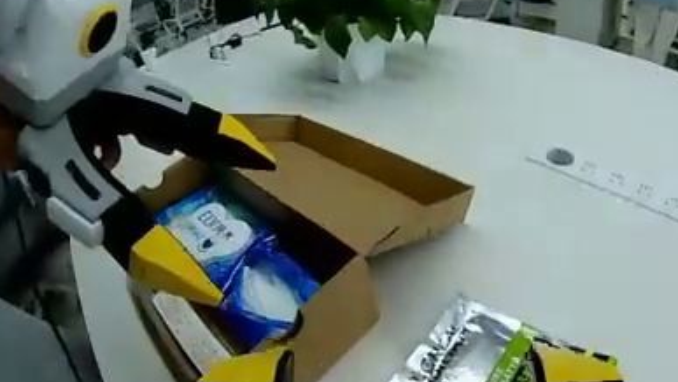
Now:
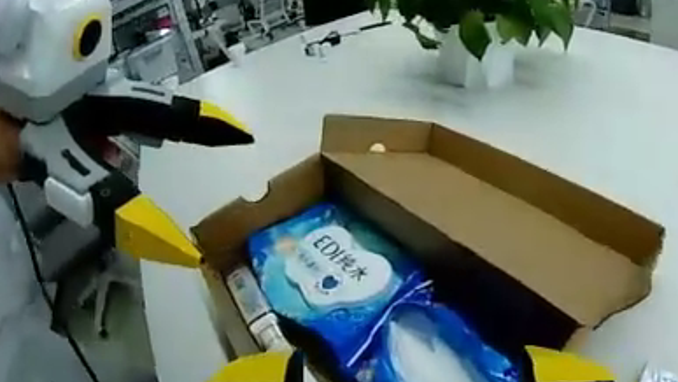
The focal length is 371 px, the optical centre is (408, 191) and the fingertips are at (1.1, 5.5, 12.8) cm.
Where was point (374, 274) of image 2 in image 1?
[238, 235]
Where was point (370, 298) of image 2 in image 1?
[234, 253]
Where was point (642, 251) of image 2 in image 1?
[434, 200]
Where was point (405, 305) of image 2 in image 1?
[257, 255]
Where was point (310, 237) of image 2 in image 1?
[197, 213]
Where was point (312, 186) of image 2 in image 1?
[198, 174]
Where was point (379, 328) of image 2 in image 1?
[236, 272]
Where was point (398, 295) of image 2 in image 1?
[251, 247]
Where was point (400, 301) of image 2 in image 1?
[251, 251]
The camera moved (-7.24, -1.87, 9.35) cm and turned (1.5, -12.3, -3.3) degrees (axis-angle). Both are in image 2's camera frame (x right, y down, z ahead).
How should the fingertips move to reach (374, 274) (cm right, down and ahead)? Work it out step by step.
Match in image 1: (238, 235)
Lens distortion: too large to triangulate
Depth by eye ≈ 29.3 cm
Right of the camera ≈ -2.8 cm
Down from the camera ≈ 6.7 cm
Offset = (right, down, depth) - fingertips = (-2.8, 6.7, 29.3) - (1.1, 5.5, 12.8) = (-3.9, 1.2, 16.5) cm
Is that point where the fingertips would close? no
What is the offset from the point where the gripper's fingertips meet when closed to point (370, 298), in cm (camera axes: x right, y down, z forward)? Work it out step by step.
Match in image 1: (234, 253)
Lens distortion: too large to triangulate
Depth by eye ≈ 27.3 cm
Right of the camera ≈ -2.9 cm
Down from the camera ≈ 8.2 cm
Offset = (right, down, depth) - fingertips = (-2.9, 8.2, 27.3) - (1.1, 5.5, 12.8) = (-4.0, 2.7, 14.5) cm
Is that point where the fingertips would close? no
